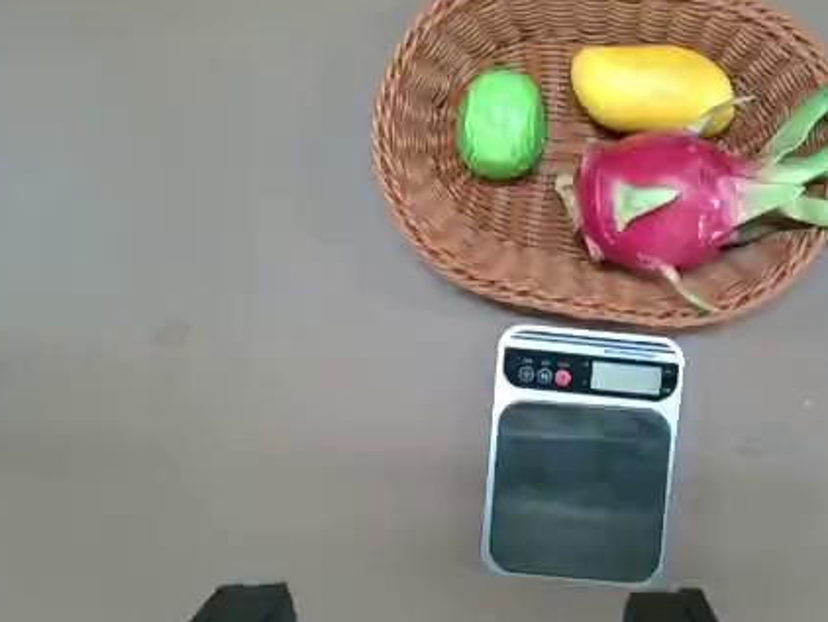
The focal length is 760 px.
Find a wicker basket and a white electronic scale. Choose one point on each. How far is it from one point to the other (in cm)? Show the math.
Wicker basket: at (499, 240), depth ~ 60.6 cm
White electronic scale: at (585, 401), depth ~ 60.6 cm
Gap across the image ~ 14.6 cm
Depth gap = 60.6 - 60.6 = 0.0 cm
Distance = sqrt(gap across the image**2 + depth gap**2) = sqrt(14.6**2 + 0.0**2) = 14.6 cm
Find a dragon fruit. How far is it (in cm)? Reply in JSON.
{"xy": [656, 201], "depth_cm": 48.3}
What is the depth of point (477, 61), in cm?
59.1
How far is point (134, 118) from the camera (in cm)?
62.0
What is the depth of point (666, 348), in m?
0.600
